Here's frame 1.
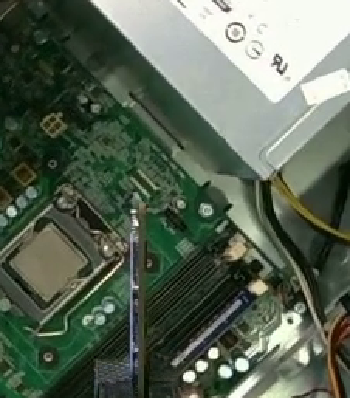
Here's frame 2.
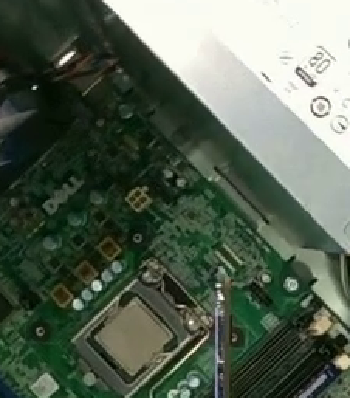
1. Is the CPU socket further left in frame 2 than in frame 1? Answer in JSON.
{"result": "no"}
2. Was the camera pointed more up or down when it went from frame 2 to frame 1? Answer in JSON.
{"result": "down"}
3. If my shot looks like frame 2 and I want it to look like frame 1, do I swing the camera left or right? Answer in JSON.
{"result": "right"}
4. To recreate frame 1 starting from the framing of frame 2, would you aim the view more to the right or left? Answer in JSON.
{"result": "right"}
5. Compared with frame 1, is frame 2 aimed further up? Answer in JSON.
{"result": "yes"}
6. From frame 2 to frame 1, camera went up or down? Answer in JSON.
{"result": "down"}
